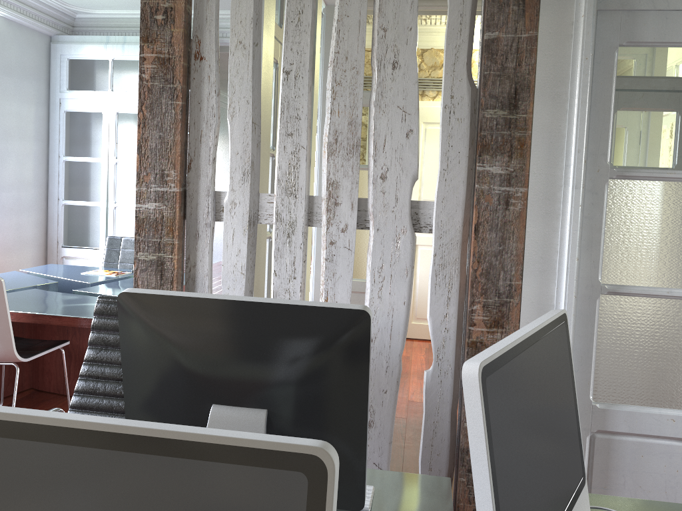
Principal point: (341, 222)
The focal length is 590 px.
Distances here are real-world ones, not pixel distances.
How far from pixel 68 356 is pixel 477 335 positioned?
2.86 metres

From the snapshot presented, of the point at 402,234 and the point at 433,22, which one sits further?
the point at 433,22

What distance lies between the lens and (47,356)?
3.86 m

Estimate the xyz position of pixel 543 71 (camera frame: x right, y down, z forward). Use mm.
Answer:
(699, -523, 2038)

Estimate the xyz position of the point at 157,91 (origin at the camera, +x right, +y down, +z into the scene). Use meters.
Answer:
(-0.70, -0.50, 2.24)

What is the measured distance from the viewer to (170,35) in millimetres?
2222

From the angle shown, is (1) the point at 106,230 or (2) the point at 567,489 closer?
(2) the point at 567,489

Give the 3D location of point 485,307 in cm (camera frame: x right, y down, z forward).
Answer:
(52, 30, 211)

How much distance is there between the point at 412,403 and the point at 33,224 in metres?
4.01

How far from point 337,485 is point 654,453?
2.06 m

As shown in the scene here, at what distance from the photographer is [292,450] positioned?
0.48m

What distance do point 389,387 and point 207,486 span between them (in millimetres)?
1802

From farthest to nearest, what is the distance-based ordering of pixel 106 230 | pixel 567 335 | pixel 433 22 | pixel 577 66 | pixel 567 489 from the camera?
pixel 106 230, pixel 433 22, pixel 577 66, pixel 567 335, pixel 567 489

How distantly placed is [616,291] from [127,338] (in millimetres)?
1679

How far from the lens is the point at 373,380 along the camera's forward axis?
7.30 feet

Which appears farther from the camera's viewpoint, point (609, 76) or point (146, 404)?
point (609, 76)

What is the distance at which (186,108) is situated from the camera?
7.45 feet

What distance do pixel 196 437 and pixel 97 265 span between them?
579cm

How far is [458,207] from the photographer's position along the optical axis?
7.04ft

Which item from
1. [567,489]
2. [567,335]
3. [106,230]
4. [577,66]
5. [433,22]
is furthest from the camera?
[106,230]

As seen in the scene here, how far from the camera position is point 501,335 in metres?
2.10

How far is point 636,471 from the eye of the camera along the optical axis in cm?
212

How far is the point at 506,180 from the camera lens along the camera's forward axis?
2075 millimetres
